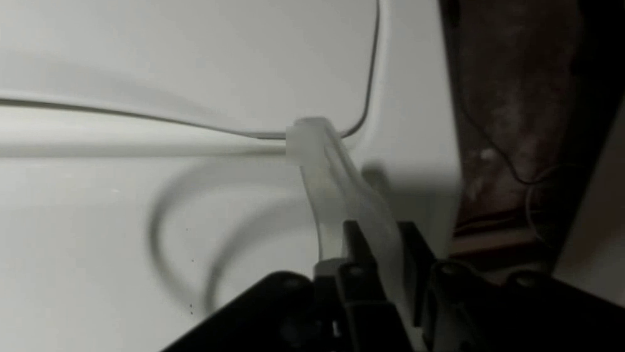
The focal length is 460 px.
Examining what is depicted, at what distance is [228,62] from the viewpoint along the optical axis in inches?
11.35

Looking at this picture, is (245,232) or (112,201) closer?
(112,201)

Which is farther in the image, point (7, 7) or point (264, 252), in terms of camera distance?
point (264, 252)

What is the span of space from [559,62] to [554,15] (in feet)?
0.466

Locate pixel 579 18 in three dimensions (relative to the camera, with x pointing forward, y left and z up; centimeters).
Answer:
(144.6, -81.1, 47.9)

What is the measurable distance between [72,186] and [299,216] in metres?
0.138

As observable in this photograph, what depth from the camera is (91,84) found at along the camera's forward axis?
25.4 centimetres

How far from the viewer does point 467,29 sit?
1343 mm

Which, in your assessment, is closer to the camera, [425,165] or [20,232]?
[20,232]

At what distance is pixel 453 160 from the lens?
13.25 inches

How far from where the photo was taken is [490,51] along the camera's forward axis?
4.541 ft

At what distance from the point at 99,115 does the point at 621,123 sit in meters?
1.565

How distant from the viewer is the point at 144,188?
26.8 centimetres

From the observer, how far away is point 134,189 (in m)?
0.266

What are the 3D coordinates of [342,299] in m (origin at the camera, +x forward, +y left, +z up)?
(0.113, -0.007, -0.031)

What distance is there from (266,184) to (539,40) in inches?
55.11

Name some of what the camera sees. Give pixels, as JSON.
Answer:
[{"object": "pale handle", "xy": [334, 187]}]

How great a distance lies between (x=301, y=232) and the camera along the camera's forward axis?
0.312m
